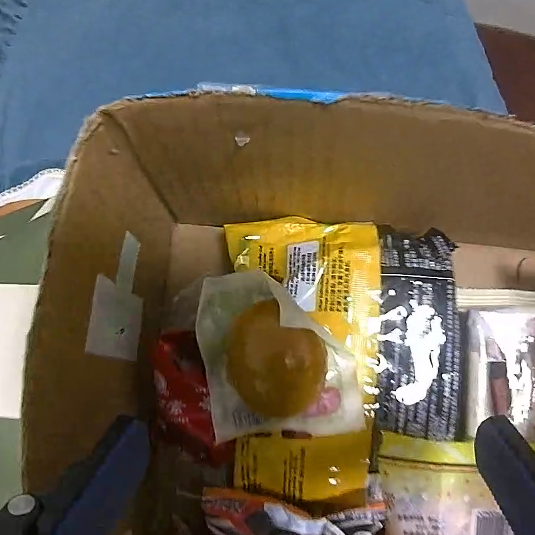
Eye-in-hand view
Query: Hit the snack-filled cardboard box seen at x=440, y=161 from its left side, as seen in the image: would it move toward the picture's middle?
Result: no
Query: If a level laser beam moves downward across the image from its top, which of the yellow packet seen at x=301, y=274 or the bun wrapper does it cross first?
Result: the yellow packet
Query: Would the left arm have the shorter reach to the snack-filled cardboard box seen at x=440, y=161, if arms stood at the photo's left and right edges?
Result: no
